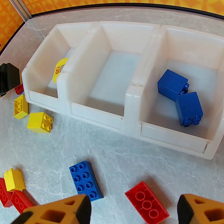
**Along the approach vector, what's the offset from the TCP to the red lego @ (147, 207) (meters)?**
Still 0.069 m.

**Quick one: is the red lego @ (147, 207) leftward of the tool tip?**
no

